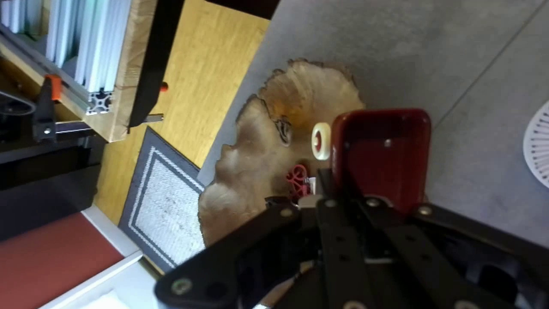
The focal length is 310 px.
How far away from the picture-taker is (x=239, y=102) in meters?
0.425

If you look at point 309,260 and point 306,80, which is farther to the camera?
point 306,80

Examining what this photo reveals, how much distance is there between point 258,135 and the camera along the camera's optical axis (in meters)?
0.379

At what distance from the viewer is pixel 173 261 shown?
1.946 meters

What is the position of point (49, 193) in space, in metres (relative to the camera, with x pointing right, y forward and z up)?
(-1.326, 1.839, -0.216)

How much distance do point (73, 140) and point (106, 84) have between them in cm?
166.5

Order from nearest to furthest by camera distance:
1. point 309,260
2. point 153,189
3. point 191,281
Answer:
point 191,281, point 309,260, point 153,189

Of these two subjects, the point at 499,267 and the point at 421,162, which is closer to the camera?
the point at 499,267

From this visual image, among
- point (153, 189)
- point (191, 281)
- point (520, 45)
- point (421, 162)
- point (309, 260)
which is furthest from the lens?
point (153, 189)

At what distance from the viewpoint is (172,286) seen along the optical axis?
85mm

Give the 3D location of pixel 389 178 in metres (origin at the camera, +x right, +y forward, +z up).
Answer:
(0.060, 0.168, -0.012)

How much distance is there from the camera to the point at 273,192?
415 mm

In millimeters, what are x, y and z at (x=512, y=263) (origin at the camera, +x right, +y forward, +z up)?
(71, 95, -32)

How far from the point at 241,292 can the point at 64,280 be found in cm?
213.2

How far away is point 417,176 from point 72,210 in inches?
95.57

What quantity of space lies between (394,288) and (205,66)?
1.500 metres

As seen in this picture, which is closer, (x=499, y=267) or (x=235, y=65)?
(x=499, y=267)

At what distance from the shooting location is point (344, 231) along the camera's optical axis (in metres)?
0.101

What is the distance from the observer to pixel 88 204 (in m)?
2.196

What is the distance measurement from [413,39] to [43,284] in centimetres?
211.6

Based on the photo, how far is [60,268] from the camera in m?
1.800

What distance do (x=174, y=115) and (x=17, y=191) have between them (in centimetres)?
91.1

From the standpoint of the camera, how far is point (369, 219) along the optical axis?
0.116 metres
